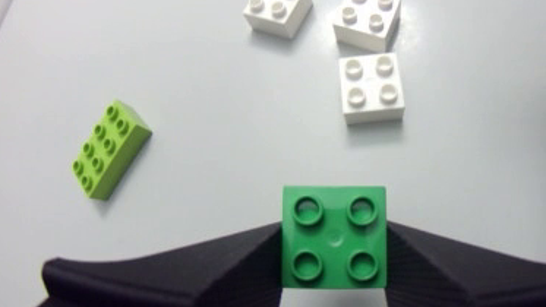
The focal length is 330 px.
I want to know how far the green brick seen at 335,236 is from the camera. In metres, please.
That's 0.092 metres.
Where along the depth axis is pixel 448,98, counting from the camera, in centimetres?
About 16.3 centimetres from the camera.
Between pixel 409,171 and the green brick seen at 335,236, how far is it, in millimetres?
About 89 millimetres apart.
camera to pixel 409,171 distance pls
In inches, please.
Roughly 6.4 inches from the viewpoint.
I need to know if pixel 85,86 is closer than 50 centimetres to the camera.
Yes
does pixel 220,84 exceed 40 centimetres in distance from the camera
No
